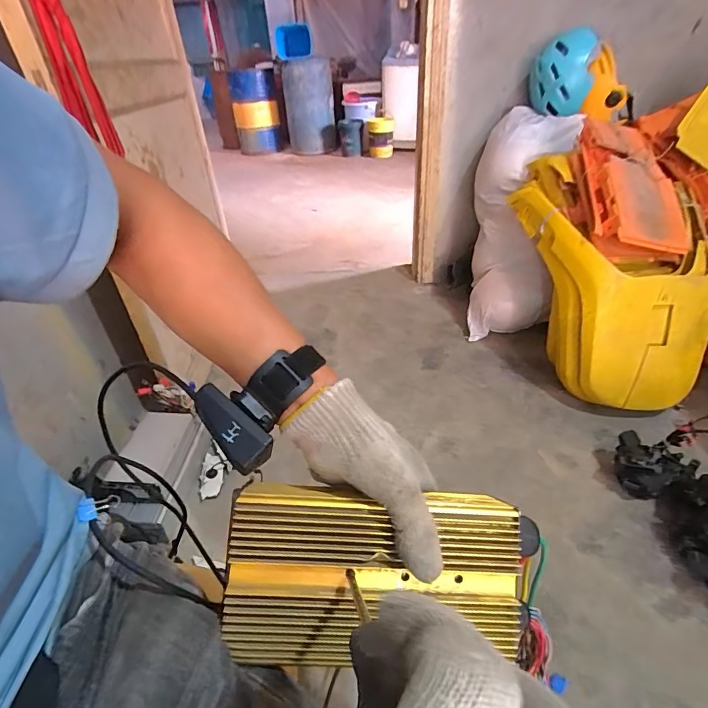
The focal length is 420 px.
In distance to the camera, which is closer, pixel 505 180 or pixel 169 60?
pixel 169 60

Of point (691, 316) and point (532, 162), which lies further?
point (532, 162)

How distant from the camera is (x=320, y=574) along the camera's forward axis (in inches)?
11.38

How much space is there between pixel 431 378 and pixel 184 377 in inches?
28.31

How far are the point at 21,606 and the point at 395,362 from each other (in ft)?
4.002

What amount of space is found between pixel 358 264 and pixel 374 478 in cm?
209.4

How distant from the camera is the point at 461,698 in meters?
0.087

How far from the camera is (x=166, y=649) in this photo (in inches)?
9.73

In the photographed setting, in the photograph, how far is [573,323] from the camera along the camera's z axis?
3.720 ft

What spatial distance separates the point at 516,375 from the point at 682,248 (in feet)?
1.687

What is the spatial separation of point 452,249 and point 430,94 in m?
0.547

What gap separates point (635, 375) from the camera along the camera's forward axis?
1063 mm

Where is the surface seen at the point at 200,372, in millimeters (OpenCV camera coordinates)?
(-422, 53, 1133)

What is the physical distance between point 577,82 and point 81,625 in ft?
5.988

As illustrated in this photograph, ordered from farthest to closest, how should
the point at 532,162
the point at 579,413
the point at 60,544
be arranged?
the point at 532,162
the point at 579,413
the point at 60,544

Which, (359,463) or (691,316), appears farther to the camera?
(691,316)

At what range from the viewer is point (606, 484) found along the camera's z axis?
3.091ft

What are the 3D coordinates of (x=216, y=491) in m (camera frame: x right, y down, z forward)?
(-0.329, 0.332, 0.971)

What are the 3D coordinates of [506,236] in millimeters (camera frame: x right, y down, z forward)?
(500, -378, 1392)

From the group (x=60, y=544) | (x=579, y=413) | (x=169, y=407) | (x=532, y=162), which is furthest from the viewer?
(x=532, y=162)

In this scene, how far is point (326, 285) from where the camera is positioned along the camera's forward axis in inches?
68.94

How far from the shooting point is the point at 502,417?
3.666 ft

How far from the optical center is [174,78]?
123.7cm
